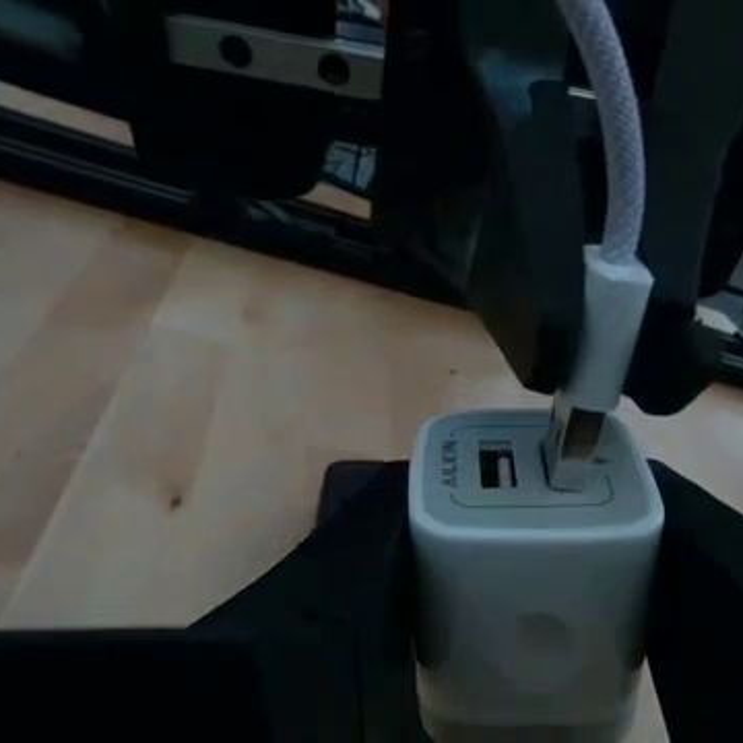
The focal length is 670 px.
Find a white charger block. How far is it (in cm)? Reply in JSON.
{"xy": [535, 556], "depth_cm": 8.0}
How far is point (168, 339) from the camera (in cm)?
33.7
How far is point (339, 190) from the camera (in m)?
0.57
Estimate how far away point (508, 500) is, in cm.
8.4
